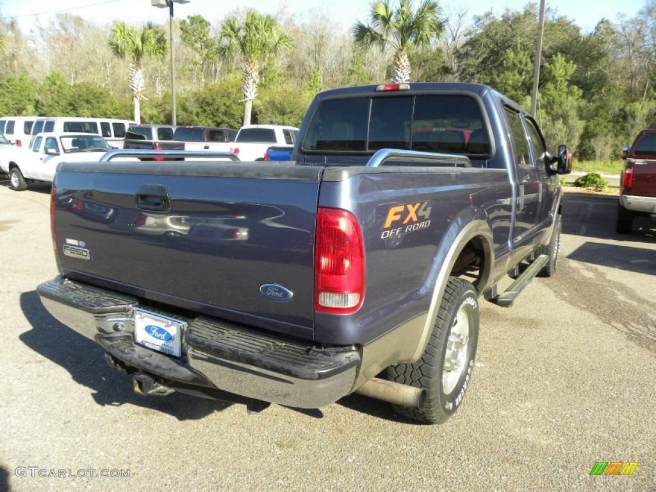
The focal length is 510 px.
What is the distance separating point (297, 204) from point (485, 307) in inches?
150

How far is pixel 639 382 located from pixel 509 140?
6.63 feet

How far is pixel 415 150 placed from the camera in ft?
14.0

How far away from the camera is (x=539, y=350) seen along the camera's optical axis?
4.27m

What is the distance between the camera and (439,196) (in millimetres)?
2693

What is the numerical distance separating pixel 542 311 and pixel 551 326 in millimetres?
484

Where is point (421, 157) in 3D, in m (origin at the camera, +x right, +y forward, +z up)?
(0.57, 3.10, 0.54)

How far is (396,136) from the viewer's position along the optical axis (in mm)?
4332

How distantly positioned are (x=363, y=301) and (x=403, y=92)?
258cm

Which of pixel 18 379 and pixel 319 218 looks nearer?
pixel 319 218

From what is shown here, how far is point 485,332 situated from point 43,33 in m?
75.8

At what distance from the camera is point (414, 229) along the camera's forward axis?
2.48 metres

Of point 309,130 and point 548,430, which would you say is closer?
point 548,430

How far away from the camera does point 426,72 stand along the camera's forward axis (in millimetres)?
43812

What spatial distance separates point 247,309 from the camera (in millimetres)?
2373

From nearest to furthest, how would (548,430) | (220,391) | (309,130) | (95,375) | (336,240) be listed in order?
1. (336,240)
2. (220,391)
3. (548,430)
4. (95,375)
5. (309,130)

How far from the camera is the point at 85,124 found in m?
17.4

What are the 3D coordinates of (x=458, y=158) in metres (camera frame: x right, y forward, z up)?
(0.91, 3.57, 0.61)

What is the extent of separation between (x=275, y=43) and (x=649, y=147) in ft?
60.9

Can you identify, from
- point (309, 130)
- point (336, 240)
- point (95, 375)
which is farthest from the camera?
point (309, 130)

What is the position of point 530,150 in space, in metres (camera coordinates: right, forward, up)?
(1.89, 4.80, 0.89)

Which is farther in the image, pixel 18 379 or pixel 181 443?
pixel 18 379

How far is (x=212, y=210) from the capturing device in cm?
238
